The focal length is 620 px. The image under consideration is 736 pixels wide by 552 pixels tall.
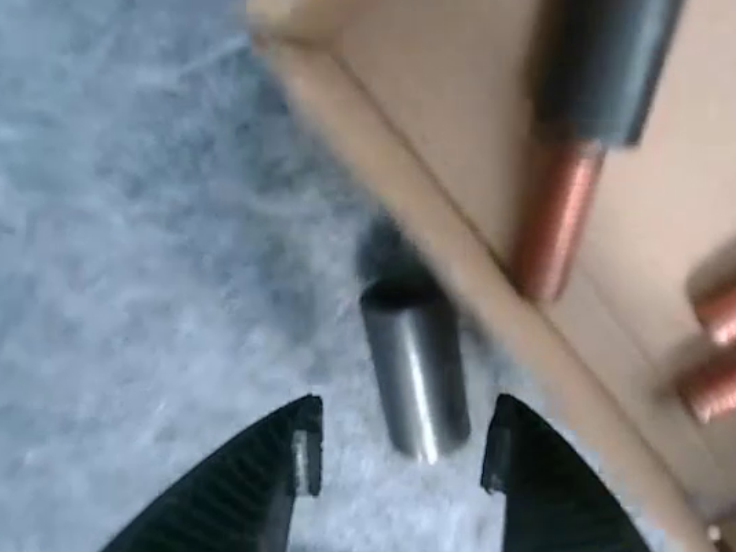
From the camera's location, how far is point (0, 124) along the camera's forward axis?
118 millimetres

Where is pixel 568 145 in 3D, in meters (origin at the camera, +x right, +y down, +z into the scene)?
(0.034, -0.022, 0.105)

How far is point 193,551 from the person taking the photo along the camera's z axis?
0.08 m

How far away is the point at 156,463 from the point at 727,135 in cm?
13.7

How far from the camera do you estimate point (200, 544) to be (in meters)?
0.09

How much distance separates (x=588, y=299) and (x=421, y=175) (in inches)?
1.70

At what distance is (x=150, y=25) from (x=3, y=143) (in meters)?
0.04

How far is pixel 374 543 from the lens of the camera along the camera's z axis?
5.93 inches

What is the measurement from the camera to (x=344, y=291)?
0.13 m

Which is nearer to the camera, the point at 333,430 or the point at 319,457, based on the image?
the point at 319,457

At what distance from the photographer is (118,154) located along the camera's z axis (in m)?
0.12

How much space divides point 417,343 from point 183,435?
0.06 metres

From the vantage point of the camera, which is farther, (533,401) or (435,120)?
(533,401)

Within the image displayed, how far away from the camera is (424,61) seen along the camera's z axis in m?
0.11

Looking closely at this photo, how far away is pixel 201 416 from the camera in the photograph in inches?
5.47

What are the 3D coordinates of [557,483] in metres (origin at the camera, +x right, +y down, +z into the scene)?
(0.030, 0.033, 0.098)

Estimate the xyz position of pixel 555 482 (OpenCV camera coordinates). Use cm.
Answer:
(3.0, 3.3, 9.8)

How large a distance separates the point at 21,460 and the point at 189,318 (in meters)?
0.06

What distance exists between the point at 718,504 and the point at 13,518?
0.17 metres

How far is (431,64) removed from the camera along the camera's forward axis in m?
0.11

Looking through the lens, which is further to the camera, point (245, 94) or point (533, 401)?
point (533, 401)
